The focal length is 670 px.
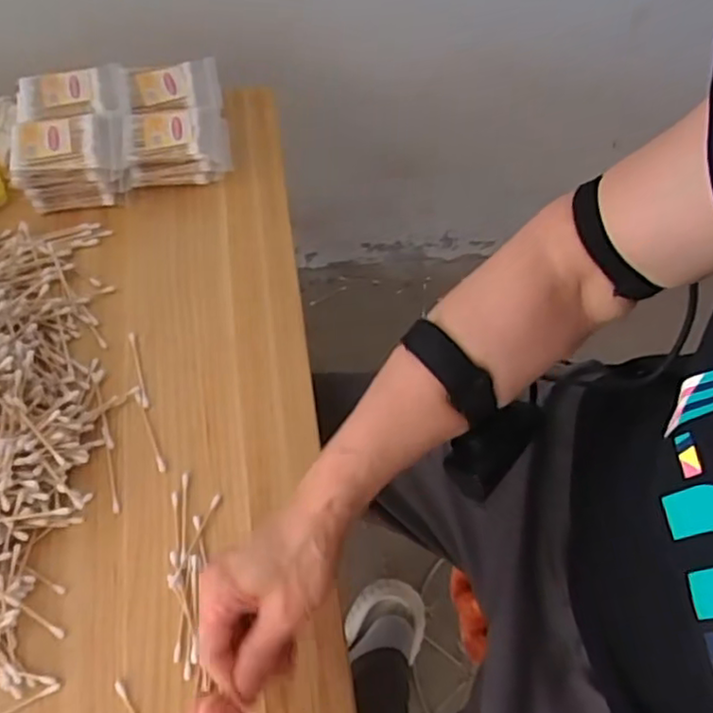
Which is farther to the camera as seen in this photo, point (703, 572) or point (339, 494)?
point (339, 494)

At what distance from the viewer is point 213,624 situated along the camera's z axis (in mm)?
359

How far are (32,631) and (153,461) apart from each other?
134 millimetres

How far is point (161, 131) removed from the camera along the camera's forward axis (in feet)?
1.806

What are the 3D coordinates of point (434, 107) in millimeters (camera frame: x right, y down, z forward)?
(86, -274, 734)

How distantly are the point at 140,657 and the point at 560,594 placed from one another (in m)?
0.288

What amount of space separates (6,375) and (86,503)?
10.7 cm

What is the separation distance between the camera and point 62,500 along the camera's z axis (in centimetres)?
45.6

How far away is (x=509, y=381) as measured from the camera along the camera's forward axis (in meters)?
0.387

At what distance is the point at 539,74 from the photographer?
71.1cm

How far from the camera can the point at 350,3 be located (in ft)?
1.844

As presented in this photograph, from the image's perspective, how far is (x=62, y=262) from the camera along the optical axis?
21.89 inches

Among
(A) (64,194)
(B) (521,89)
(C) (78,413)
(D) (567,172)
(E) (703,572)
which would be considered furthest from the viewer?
(D) (567,172)

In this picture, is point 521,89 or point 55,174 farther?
point 521,89

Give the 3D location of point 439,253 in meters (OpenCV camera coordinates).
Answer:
(0.125, -0.155, 1.009)

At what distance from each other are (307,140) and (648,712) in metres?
0.632

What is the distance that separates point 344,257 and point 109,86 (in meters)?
0.491

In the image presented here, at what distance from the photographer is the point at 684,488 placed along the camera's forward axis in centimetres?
28.7

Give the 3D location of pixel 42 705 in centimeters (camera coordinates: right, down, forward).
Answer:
(-20.2, 22.4, 42.8)

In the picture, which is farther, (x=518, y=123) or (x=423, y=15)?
(x=518, y=123)

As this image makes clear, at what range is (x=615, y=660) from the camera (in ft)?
1.381

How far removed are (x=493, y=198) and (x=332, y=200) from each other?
0.219m

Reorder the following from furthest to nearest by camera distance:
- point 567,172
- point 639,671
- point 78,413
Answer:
1. point 567,172
2. point 78,413
3. point 639,671
